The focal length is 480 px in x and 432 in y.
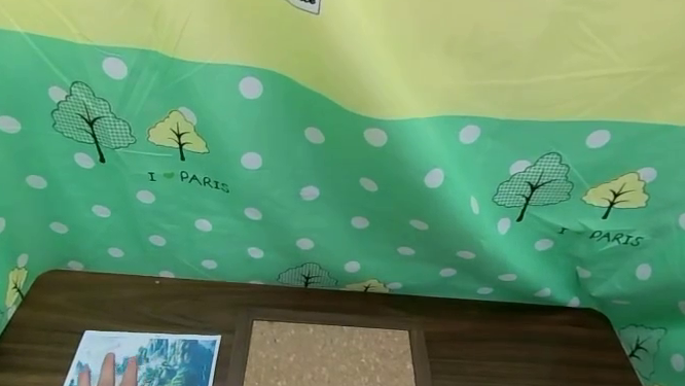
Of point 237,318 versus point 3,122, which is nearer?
point 3,122

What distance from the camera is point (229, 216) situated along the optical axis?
70.1 centimetres

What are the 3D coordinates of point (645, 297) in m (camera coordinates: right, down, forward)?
(0.457, 0.178, 0.742)

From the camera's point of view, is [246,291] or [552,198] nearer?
[552,198]

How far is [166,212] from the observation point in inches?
27.64

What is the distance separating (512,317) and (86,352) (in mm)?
692

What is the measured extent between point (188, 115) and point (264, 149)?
0.10 m

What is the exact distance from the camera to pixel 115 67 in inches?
21.54

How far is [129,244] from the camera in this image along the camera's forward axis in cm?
76.0

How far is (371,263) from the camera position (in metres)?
0.77

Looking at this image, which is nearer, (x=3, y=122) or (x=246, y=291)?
(x=3, y=122)

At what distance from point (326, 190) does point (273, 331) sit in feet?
0.87

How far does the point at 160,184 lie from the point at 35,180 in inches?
7.11

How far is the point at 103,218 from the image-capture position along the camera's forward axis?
718 mm

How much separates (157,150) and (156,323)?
314 mm

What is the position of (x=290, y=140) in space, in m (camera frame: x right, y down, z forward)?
(-0.065, -0.071, 0.606)

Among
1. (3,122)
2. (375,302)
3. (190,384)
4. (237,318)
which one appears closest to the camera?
(3,122)

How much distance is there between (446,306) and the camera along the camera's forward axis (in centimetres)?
82.7

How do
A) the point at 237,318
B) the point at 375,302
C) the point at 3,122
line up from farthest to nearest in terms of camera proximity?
1. the point at 375,302
2. the point at 237,318
3. the point at 3,122

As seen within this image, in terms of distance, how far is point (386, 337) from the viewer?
74.0 cm

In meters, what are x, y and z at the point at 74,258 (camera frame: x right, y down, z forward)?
(-0.461, 0.122, 0.786)

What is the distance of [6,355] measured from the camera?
25.29 inches

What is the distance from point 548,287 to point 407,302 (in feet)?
0.75
